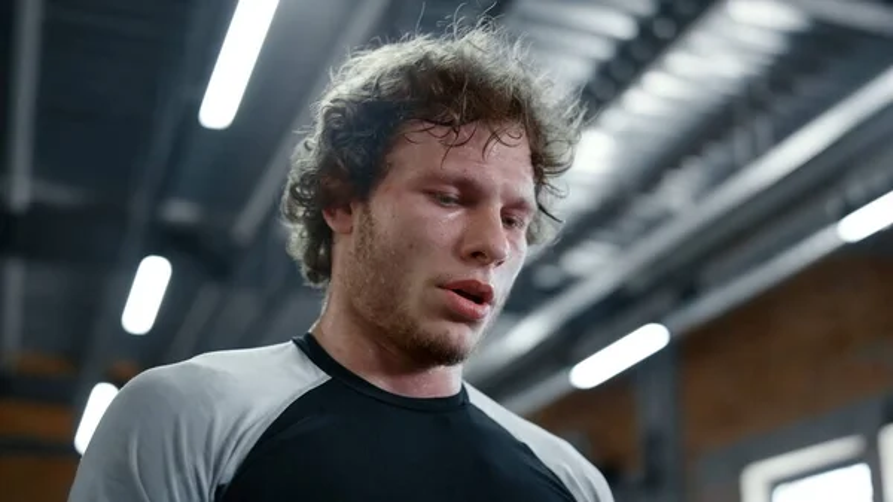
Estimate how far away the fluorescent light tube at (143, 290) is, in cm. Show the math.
Edge pixels: (160, 256), (132, 334)
True size ≈ 35.3 cm
Apparent size = √((160 - 132)² + (334 - 256)²) = 83 px
Focal length ≈ 1230 px
Distance = focal length × true size / apparent size = 1230 × 35.3 / 83 = 523.1 cm
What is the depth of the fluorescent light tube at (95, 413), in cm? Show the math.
Edge pixels: (112, 383), (75, 449)
True size ≈ 42.0 cm
Apparent size = √((112 - 75)² + (449 - 383)²) = 76 px
Distance = focal length × true size / apparent size = 1230 × 42.0 / 76 = 679.7 cm
